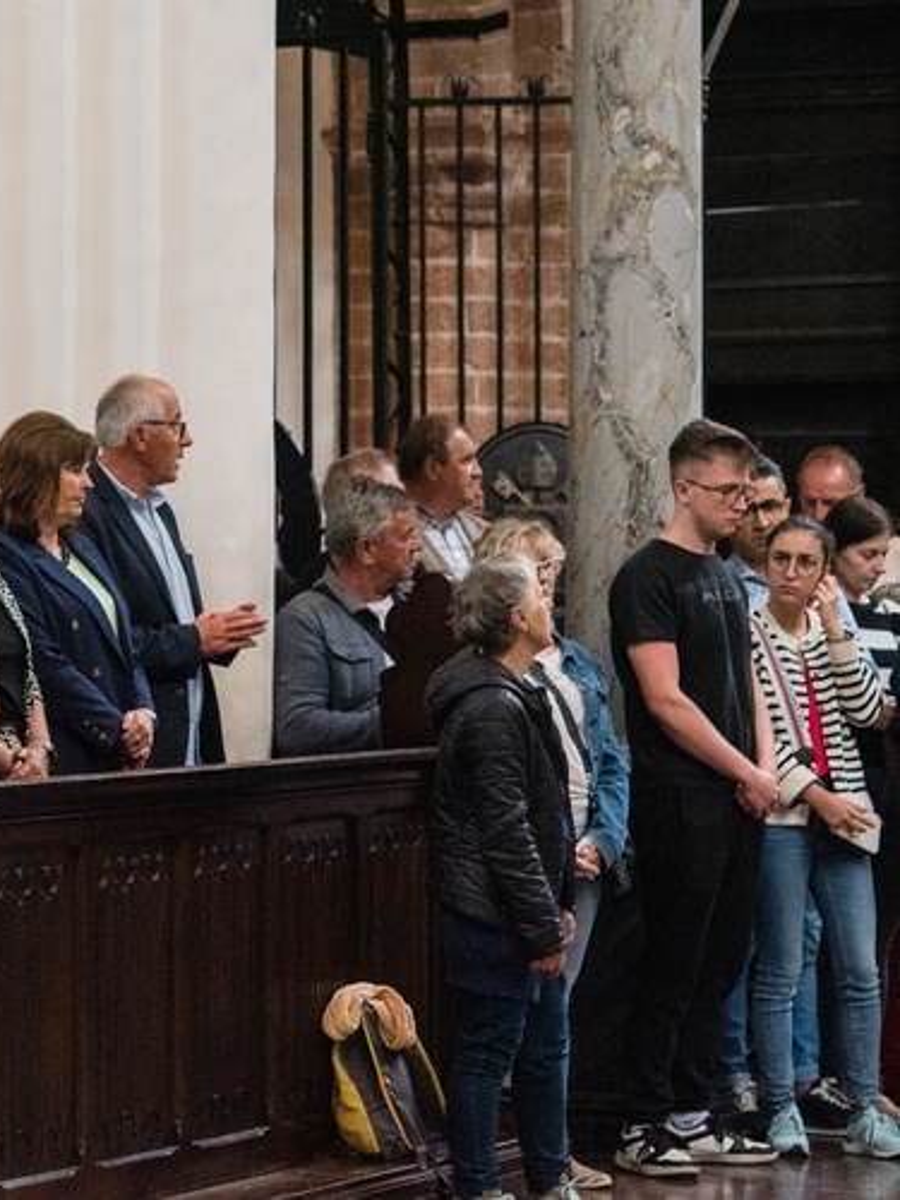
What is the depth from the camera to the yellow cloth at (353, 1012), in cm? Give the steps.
Edge pixels: (322, 1013), (416, 1025)
True size across the line of sight ≈ 22.0 cm
Apparent size = √((416 − 322)² + (1025 − 1013)²) = 95 px
Focal length ≈ 5930 px
Depth = focal length × true size ÷ apparent size = 5930 × 22.0 ÷ 95 = 1373.3 cm
